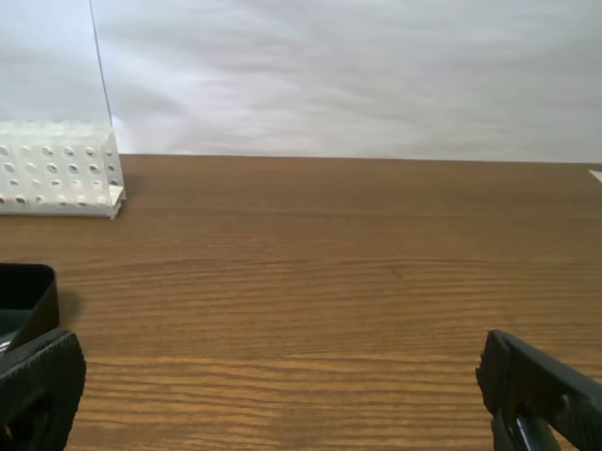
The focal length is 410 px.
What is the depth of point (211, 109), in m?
0.596
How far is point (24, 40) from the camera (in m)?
0.533
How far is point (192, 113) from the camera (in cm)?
59.7
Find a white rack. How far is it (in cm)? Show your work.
Pixel: (15, 168)
Opposite edges: (23, 213), (24, 122)
Span in pixels = sqrt((24 - 23)^2 + (213 - 122)^2) = 91 px
Actual span ≈ 10.1 cm
Depth = focal length * actual span / span in pixels = 410 * 10.1 / 91 = 45.5 cm
